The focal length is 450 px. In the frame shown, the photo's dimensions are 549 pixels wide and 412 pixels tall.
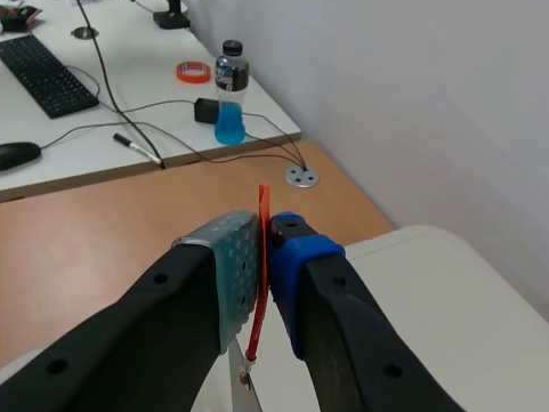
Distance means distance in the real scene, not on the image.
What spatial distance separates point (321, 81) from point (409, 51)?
281 mm

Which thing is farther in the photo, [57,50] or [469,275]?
[57,50]

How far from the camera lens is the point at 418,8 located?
0.70m

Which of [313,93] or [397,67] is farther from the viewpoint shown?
[313,93]

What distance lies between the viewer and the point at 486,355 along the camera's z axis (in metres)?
0.44

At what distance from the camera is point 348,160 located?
0.98 metres

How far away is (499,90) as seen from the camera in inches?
24.01

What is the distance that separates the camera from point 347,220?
884 mm

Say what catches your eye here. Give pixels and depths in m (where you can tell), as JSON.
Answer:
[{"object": "thin orange handle", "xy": [261, 280]}, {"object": "keyboard", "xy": [42, 73], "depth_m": 1.134}, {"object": "bottle", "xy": [231, 94], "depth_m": 0.943}]

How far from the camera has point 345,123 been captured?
0.95 metres

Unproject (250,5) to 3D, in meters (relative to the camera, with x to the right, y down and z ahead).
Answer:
(-0.061, -0.526, 1.188)

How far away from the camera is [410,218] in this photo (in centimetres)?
84.7

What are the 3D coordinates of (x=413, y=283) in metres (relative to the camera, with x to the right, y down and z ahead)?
(0.159, 0.089, 0.498)

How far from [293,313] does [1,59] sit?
1.33 meters

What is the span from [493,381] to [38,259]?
0.69m

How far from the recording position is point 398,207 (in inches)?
34.26

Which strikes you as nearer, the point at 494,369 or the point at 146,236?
the point at 494,369

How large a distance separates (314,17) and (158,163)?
0.45 m
